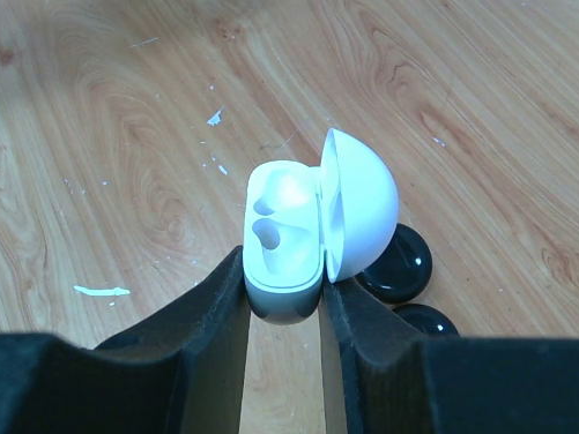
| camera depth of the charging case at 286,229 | 12.0 centimetres |
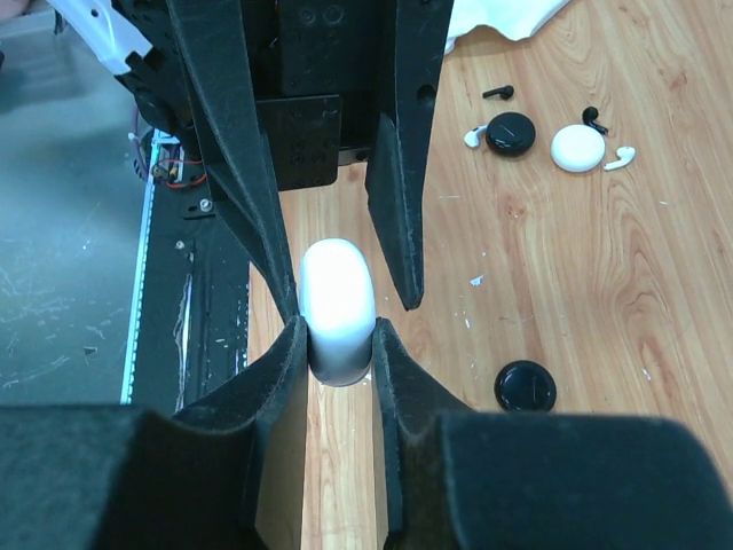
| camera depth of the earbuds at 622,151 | 43.4 centimetres |
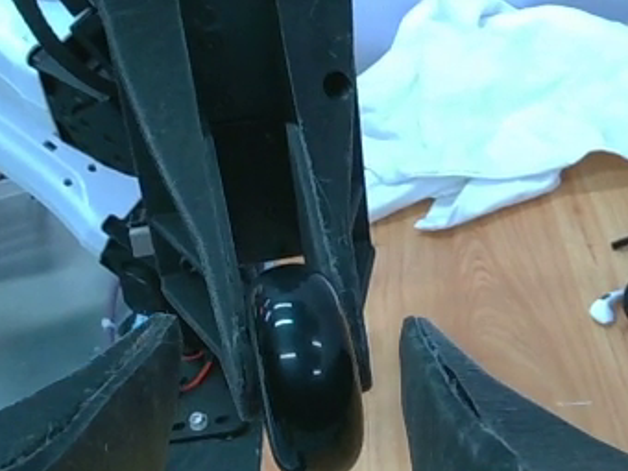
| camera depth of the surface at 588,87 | 59.8 centimetres |
